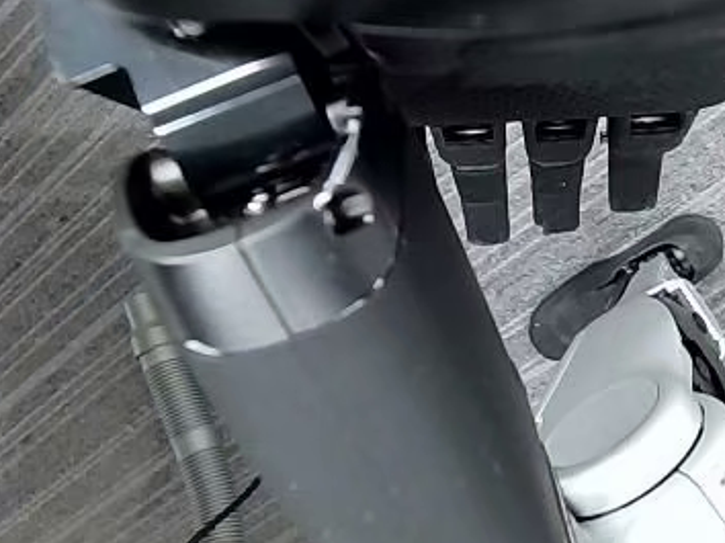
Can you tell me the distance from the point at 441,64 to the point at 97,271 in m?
0.740

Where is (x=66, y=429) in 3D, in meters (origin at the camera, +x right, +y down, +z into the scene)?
(-0.345, 0.189, 0.810)

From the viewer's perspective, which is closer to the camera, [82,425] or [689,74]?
[689,74]

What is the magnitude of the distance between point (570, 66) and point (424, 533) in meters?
0.061

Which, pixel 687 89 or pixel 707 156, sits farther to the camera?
pixel 707 156

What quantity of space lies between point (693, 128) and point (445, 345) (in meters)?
0.530

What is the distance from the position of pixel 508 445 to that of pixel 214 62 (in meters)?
0.058

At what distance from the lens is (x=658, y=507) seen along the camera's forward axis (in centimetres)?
23.4

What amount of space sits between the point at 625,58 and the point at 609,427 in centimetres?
23.6

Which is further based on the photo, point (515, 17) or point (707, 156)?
point (707, 156)

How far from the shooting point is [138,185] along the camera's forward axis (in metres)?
0.070

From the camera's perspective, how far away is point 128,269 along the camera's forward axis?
2.397ft

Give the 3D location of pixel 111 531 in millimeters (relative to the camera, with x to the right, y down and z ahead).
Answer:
(-300, 320, 821)

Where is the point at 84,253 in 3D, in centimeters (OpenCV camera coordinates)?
(-29.7, -1.9, 74.5)

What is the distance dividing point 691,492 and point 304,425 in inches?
8.94

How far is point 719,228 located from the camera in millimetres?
511

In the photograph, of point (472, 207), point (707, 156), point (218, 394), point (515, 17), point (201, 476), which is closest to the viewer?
point (515, 17)

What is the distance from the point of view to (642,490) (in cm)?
23.6

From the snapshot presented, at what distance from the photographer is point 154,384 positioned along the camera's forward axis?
72.2cm

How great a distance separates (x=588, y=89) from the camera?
71mm

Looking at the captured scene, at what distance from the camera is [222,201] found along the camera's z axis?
69 millimetres

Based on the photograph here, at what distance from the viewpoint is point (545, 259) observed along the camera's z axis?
0.572m

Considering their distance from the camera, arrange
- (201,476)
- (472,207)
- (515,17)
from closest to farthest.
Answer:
(515,17) → (472,207) → (201,476)
